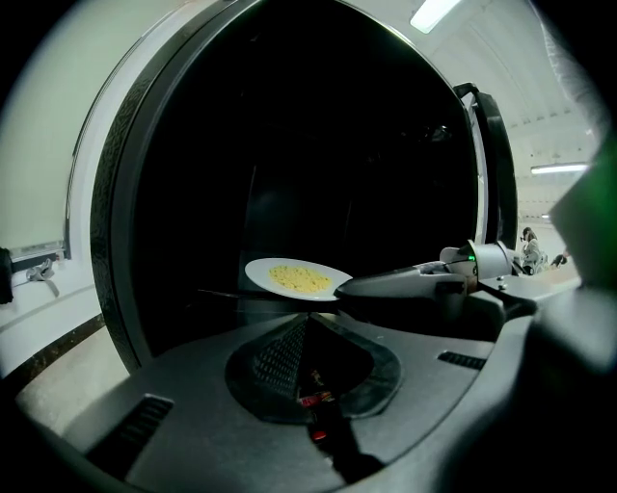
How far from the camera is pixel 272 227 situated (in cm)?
34.6

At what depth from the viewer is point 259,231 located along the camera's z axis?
336mm

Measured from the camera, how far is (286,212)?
351 millimetres

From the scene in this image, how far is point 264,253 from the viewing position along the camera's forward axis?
0.347 meters

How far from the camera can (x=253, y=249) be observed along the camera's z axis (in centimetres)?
33.7
